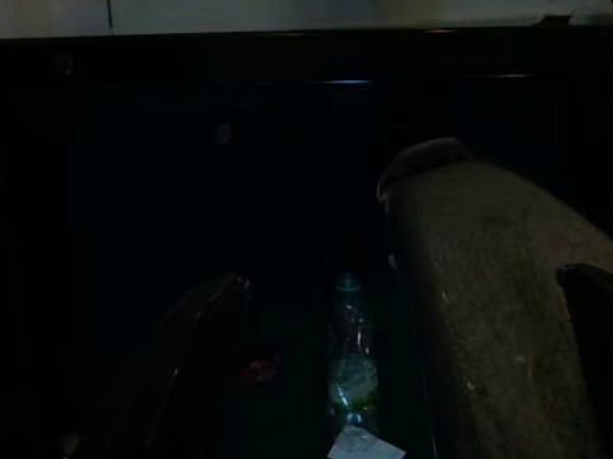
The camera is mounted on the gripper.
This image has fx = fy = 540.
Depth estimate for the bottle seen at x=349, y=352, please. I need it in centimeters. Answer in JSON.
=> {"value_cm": 52.6}
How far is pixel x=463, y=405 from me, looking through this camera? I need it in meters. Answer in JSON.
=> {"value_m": 0.105}
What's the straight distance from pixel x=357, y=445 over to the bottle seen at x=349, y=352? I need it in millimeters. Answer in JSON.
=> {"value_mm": 96}
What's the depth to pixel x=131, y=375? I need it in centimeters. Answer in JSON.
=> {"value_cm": 7.9}
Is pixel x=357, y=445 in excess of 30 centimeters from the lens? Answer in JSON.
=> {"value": true}
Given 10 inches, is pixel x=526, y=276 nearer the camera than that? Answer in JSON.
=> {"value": true}
